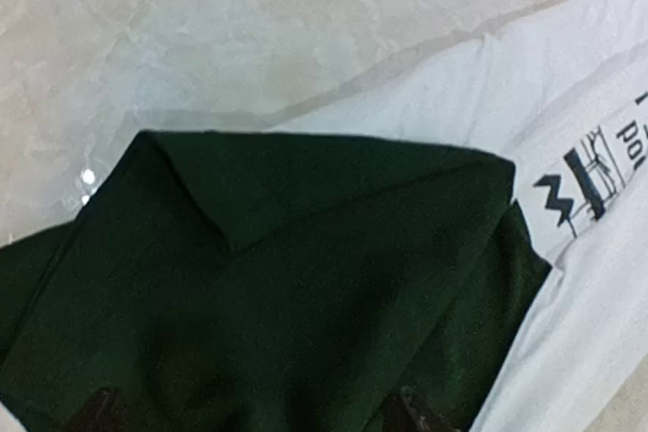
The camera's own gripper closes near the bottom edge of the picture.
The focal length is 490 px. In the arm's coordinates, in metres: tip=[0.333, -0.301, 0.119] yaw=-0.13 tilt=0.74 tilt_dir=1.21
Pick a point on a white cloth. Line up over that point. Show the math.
White cloth: pixel (595, 86)
Spot straight below the gripper: (203, 358)
Error right in the picture ≈ 0.262 m
Error up in the picture ≈ 0.155 m
Picture right, in the arm's axes = (cos(yaw), sin(yaw)) = (cos(-0.13), sin(-0.13)) = (0.992, -0.130)
Picture up, in the arm's axes = (-sin(yaw), cos(yaw)) = (0.130, 0.992)
Move = error right × picture right + error up × picture up = 0.262 × (0.992, -0.130) + 0.155 × (0.130, 0.992) = (0.280, 0.120) m
Target = tip + move = (0.333, -0.301) + (0.280, 0.120) = (0.613, -0.181) m
Distance to move = √(0.280² + 0.120²) = 0.305 m
Lined up before the move (within 0.02 m)? 0.305 ≥ 0.02, so no
